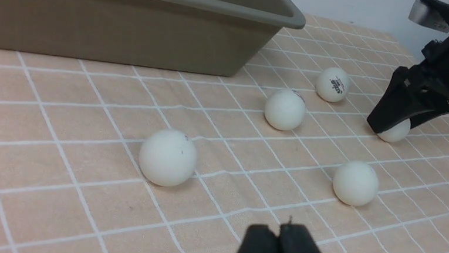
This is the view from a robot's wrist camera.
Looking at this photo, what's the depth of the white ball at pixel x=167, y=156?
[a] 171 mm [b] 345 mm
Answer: b
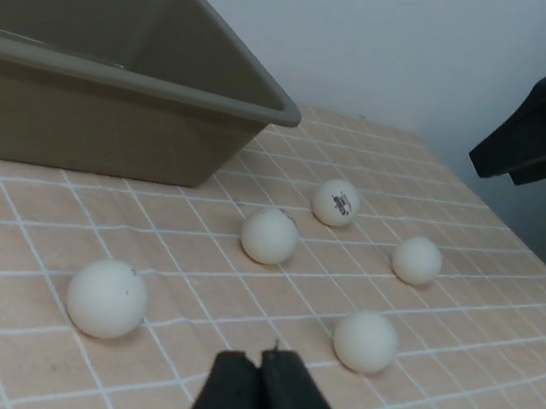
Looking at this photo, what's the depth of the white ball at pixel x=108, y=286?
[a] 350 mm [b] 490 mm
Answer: a
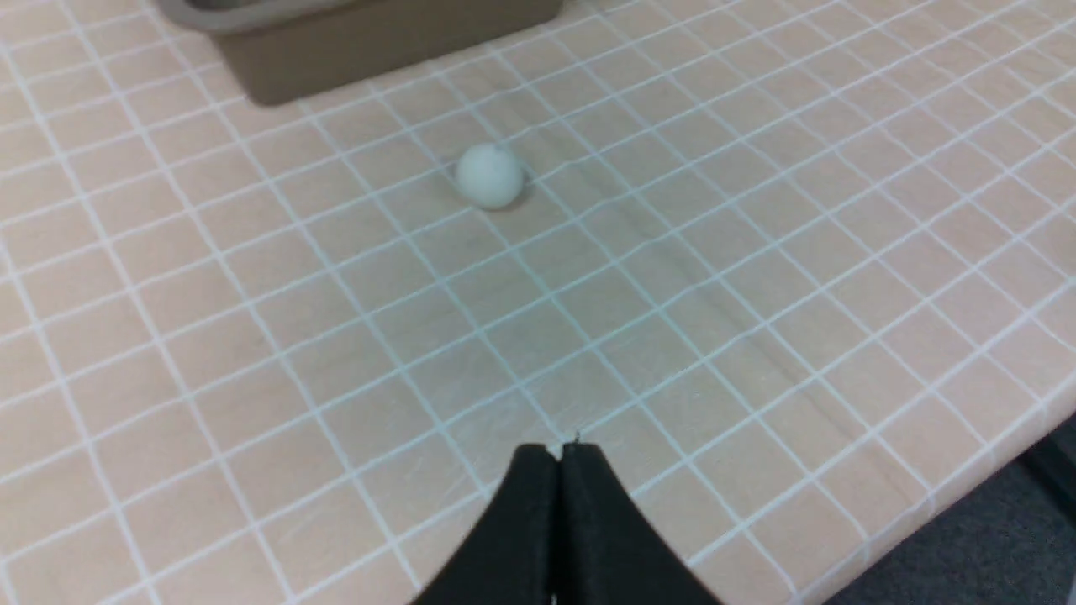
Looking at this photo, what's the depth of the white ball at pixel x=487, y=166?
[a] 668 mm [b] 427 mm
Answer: b
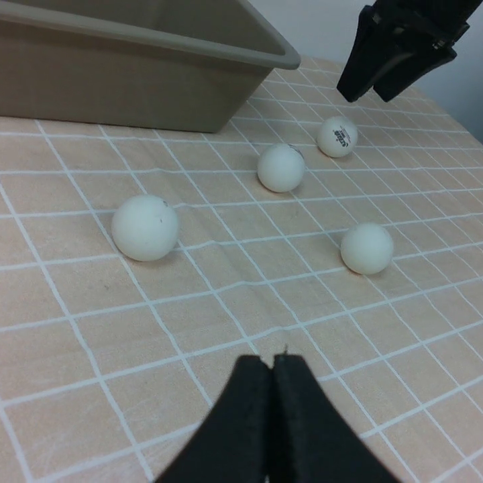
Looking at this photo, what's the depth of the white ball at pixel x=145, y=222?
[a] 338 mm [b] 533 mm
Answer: a
